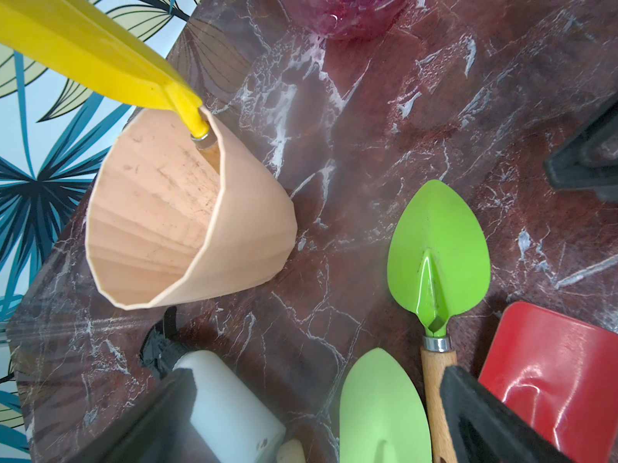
[request] How far away from the viewer does the lime-green trowel at (384,409) sit? No need to be exact.
[reply] Around 20 cm.
[request] Range to pixel (277,286)? No need to be exact.
[reply] Around 26 cm.
[request] Could you estimate how far pixel (511,159) is from the camera? No need to be exact.
[reply] Roughly 19 cm.
[request] pixel (605,401) or pixel (528,106) nearer to camera
[reply] It looks like pixel (605,401) is nearer.
[request] Tell me which of pixel (12,416) and pixel (202,354) sits nearer to the lens.
[reply] Pixel (202,354), I think.
[request] Kindly provide the distance between pixel (56,187) and the lime-green trowel at (384,409). No need to be exact.
[reply] Straight line: 60 cm.
